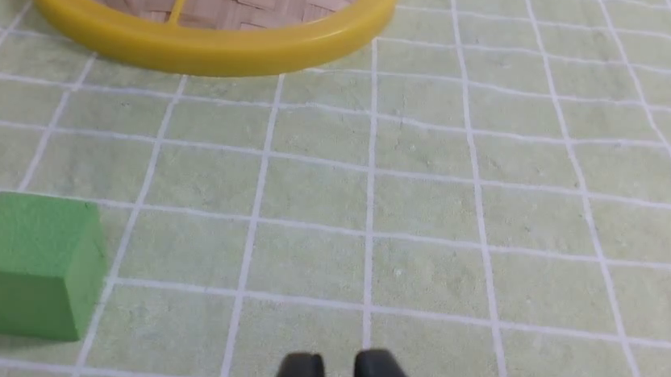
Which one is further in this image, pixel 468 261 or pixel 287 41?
pixel 287 41

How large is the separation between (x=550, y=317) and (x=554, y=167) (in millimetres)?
92

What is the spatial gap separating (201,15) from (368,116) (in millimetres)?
102

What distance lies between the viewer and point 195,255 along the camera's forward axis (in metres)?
0.278

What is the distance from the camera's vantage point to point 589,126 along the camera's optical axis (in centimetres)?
37.2

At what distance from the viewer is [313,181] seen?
0.318m

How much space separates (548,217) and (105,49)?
230 mm

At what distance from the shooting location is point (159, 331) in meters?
0.250

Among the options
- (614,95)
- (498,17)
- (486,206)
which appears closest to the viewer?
(486,206)

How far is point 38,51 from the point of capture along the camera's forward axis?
371mm

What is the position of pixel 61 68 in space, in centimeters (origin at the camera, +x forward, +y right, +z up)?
(36.1, -13.6, 5.9)

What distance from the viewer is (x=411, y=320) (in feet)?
0.877

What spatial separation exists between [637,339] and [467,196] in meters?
0.089

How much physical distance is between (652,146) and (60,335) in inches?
11.23

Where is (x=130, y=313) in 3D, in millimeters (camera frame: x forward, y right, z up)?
(254, -72, -44)

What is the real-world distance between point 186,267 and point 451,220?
0.112 metres

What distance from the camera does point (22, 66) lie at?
14.13 inches

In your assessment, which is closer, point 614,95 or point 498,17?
point 614,95

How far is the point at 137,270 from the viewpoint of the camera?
270mm

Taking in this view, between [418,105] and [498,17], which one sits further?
[498,17]

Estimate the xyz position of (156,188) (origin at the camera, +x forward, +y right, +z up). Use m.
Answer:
(0.303, -0.075, 0.000)

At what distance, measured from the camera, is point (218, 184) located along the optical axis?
310 millimetres

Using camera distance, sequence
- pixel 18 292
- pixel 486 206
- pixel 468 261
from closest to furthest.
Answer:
pixel 18 292 → pixel 468 261 → pixel 486 206
